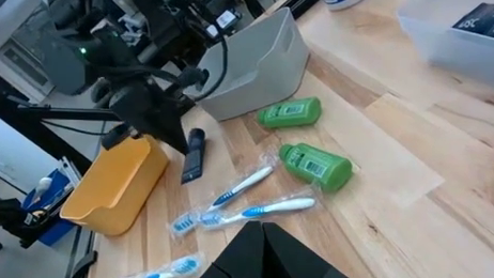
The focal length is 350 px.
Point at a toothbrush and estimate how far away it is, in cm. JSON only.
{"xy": [187, 265], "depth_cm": 41.8}
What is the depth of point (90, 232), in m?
0.698
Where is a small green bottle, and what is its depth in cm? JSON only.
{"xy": [296, 112], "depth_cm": 45.7}
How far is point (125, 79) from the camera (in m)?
0.452
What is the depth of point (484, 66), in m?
0.308
